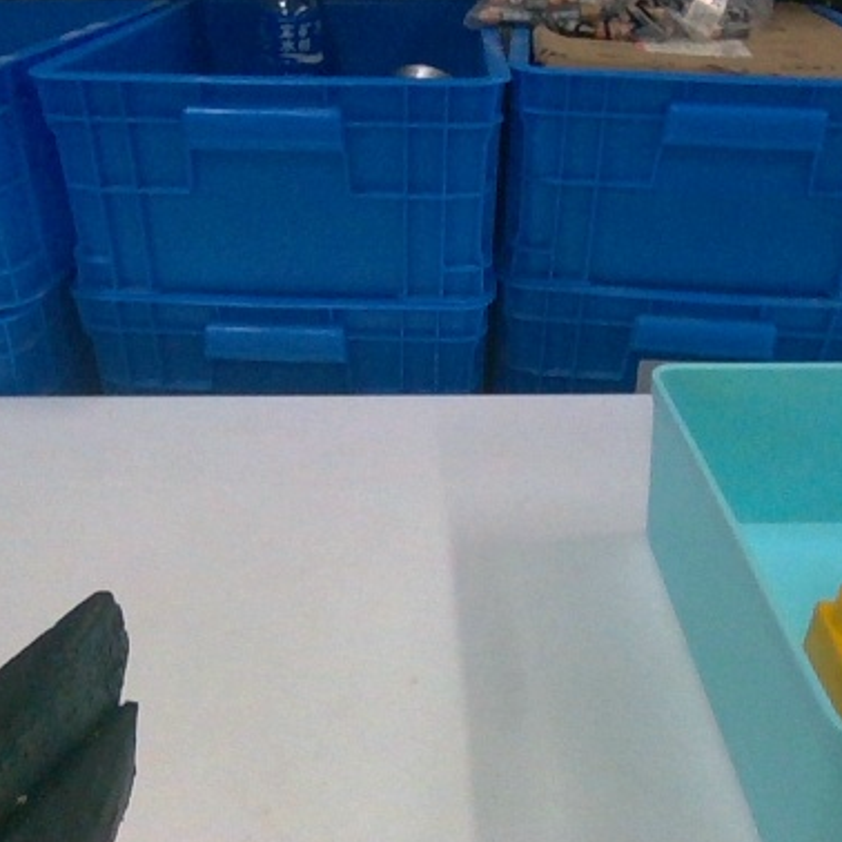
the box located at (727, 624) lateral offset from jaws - Right: 11.3 cm
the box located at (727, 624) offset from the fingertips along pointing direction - 18.9 cm
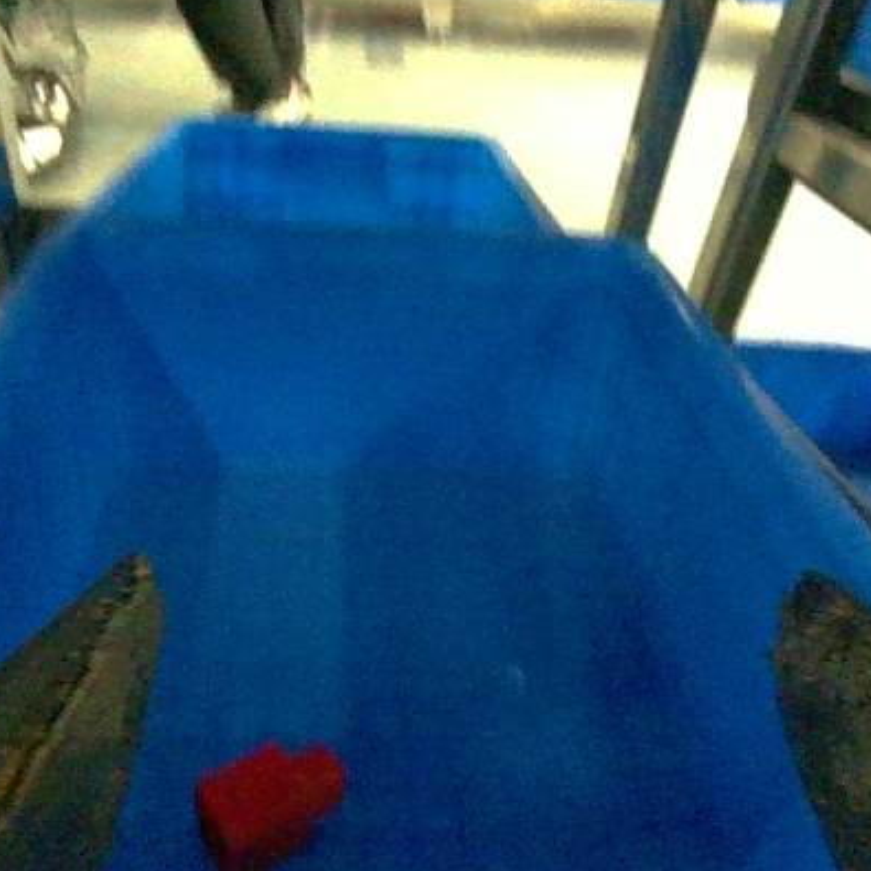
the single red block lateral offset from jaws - Left: 5.0 cm
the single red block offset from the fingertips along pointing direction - 13.5 cm
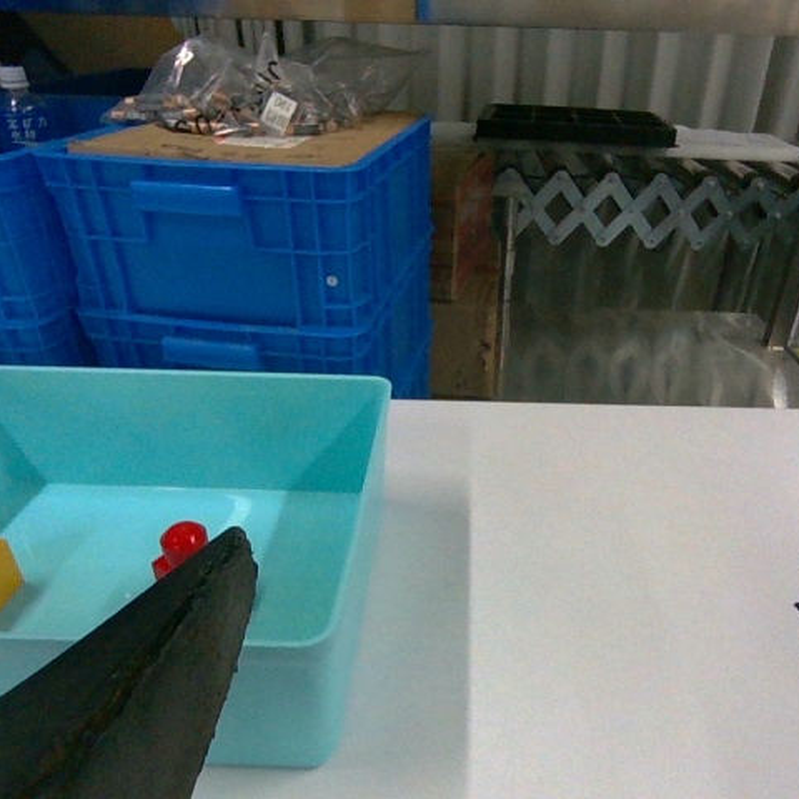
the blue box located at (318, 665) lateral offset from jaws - Left: 7.2 cm
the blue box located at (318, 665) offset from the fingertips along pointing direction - 12.0 cm
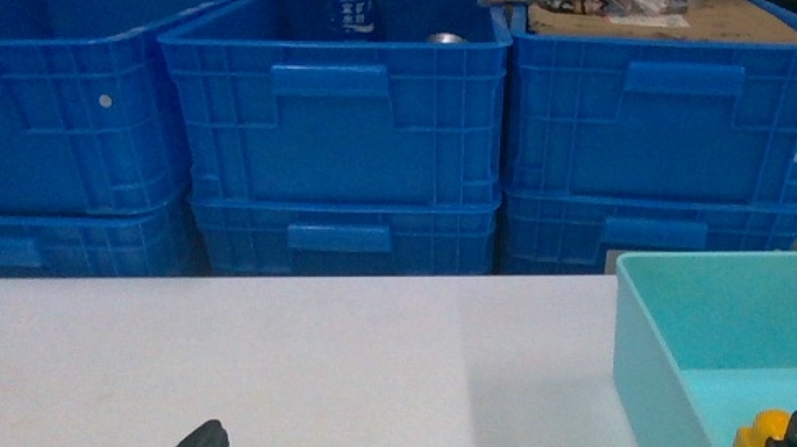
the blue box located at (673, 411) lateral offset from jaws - Right: 11.1 cm
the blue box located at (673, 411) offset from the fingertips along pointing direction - 19.4 cm
